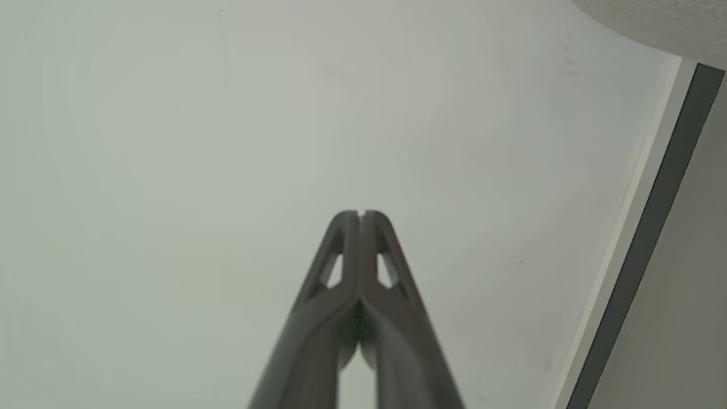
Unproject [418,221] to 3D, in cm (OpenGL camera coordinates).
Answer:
(7.3, -2.2, -65.1)

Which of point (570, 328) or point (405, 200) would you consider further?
point (570, 328)

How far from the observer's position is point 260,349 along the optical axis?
0.73 m

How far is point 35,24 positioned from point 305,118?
308mm

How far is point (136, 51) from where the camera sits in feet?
1.72

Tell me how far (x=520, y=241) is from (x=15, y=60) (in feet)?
2.19

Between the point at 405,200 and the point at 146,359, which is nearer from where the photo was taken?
the point at 405,200

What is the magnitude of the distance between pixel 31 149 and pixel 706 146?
852mm

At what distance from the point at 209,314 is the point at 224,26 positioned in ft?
1.32

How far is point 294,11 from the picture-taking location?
0.52 m

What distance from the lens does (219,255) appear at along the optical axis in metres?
0.65

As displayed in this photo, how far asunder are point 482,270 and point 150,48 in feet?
1.71

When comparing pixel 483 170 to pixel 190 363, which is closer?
pixel 483 170

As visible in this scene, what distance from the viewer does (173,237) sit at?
0.63 metres

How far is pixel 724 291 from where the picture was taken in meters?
0.57

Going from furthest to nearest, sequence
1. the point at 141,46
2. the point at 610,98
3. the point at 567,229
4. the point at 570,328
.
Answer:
1. the point at 570,328
2. the point at 567,229
3. the point at 610,98
4. the point at 141,46

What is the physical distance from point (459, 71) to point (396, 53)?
7.9cm

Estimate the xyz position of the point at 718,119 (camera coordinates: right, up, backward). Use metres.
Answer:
(0.454, 0.109, -0.593)

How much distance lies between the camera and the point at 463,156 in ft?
2.01

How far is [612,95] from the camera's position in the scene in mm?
592

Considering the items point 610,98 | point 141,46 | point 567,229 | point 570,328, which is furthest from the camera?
point 570,328

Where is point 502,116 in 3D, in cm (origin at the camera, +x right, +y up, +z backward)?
(17.2, 11.1, -59.3)

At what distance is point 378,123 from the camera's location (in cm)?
58.5
